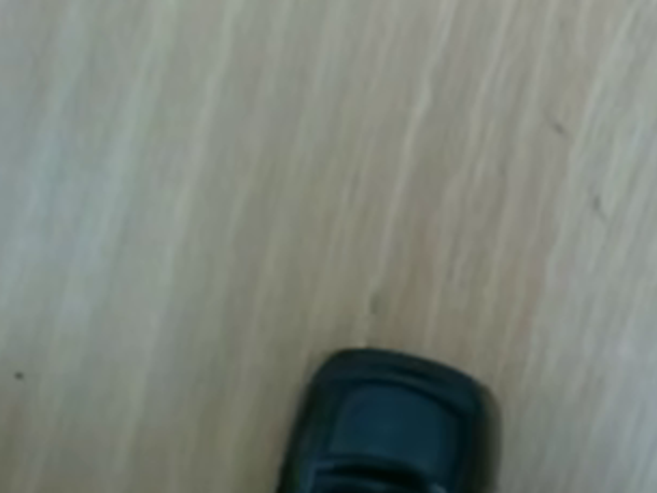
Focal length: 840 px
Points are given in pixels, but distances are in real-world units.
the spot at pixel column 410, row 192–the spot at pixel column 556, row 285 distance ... 2.6 centimetres
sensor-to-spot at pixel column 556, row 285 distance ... 12.3 centimetres
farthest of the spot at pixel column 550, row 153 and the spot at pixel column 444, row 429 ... the spot at pixel column 550, row 153
